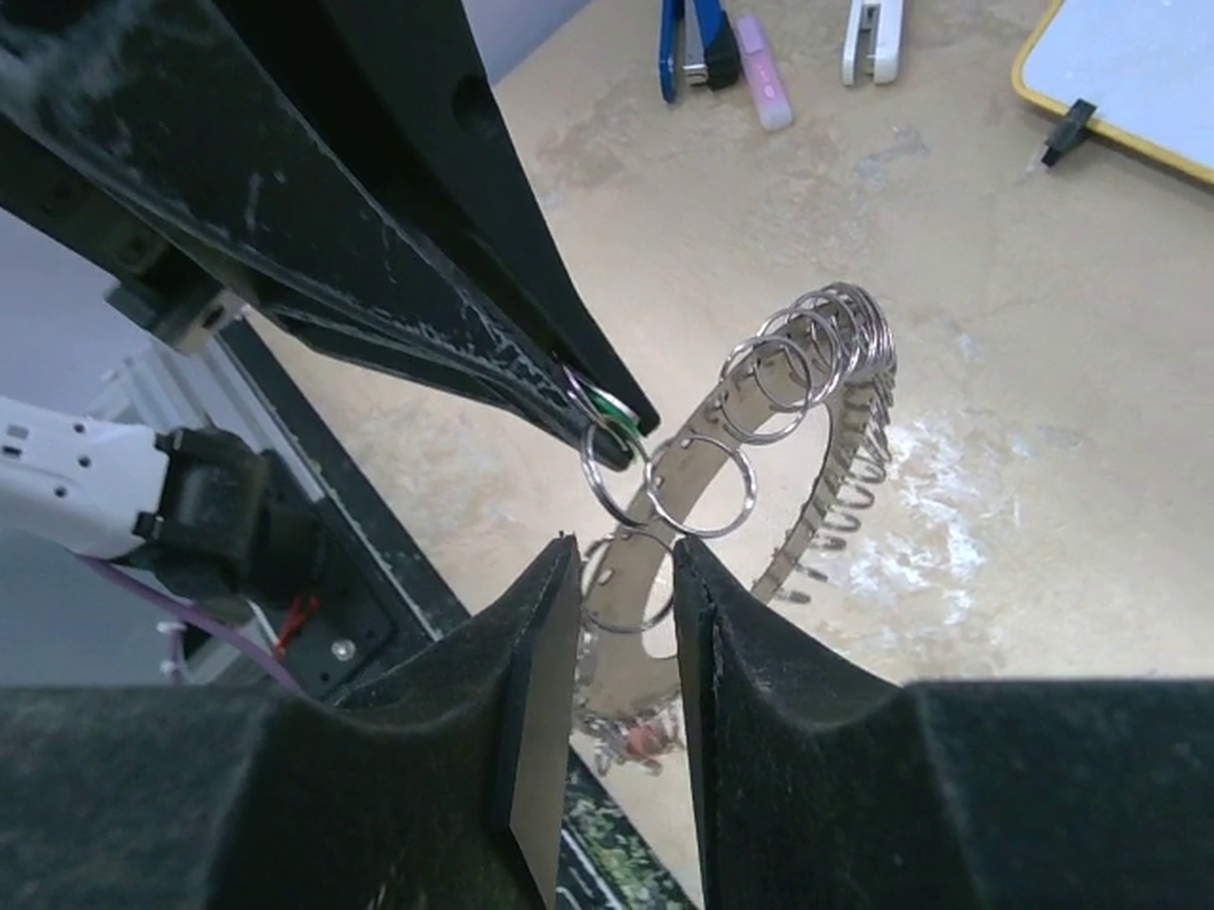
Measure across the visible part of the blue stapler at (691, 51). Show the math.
Real size ~ 6.3 cm
Opposite edges: (659, 51), (736, 51)
Size in the image = 736 - 659 = 77 px
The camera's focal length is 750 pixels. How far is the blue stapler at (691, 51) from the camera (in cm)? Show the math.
Distance = focal length * real size / size in the image = 750 * 6.3 / 77 = 61.4 cm
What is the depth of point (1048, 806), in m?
0.030
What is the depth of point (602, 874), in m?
0.411
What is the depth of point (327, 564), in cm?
52.2
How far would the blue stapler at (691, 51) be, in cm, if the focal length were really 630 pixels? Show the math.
Distance = focal length * real size / size in the image = 630 * 6.3 / 77 = 51.5 cm
